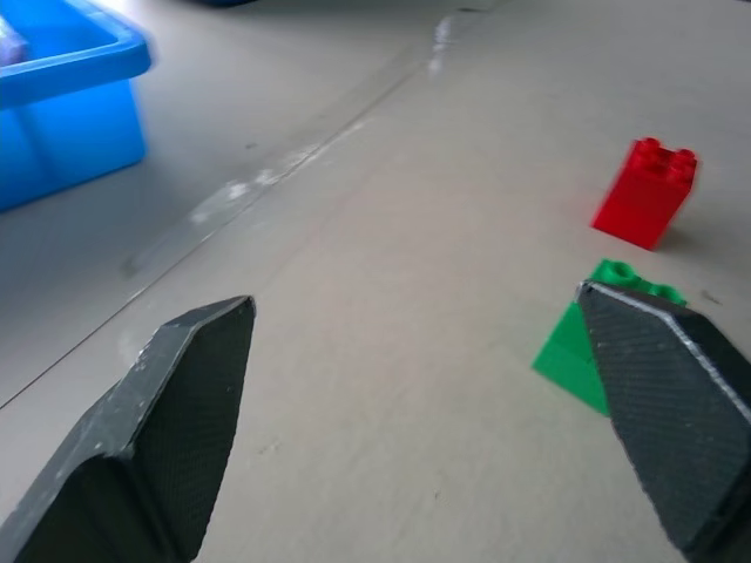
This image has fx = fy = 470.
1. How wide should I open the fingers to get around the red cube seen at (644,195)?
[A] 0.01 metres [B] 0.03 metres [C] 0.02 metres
[B]
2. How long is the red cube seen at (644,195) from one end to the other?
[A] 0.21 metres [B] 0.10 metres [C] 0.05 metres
[C]
